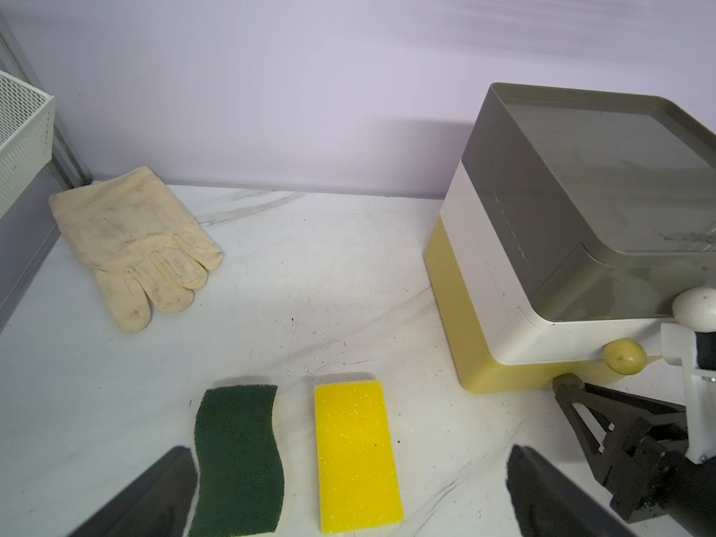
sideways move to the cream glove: Left: 28.7 cm.
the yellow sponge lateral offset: Right: 0.3 cm.
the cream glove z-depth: 41.5 cm.
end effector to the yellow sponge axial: 11.7 cm.
